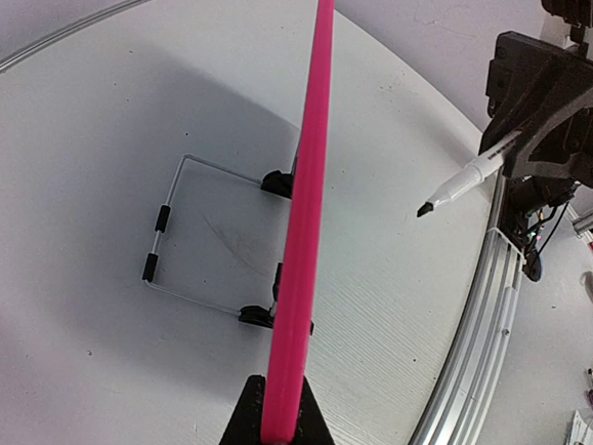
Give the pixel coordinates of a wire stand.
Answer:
(163,218)

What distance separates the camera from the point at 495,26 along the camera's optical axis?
0.551 meters

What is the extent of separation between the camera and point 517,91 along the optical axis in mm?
140

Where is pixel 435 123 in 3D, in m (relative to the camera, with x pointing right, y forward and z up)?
(0.272, 0.622, 0.189)

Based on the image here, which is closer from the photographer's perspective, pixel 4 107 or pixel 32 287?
pixel 32 287

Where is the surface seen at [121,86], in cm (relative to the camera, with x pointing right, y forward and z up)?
(-22.8, 39.2, 17.7)

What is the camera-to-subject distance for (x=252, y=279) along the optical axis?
357 millimetres

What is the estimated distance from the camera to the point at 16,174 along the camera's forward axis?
0.294 metres

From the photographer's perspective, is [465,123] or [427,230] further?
[465,123]

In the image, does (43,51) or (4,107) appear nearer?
(4,107)

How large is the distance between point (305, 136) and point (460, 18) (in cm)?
72.3

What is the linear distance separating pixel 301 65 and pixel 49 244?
0.461m

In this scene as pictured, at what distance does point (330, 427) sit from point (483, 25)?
74.2 centimetres

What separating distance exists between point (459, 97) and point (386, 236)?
0.466 m

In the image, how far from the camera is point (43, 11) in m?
0.360

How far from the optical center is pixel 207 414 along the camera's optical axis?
0.282m

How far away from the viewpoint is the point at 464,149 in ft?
2.059

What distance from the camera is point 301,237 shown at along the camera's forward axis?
68 mm
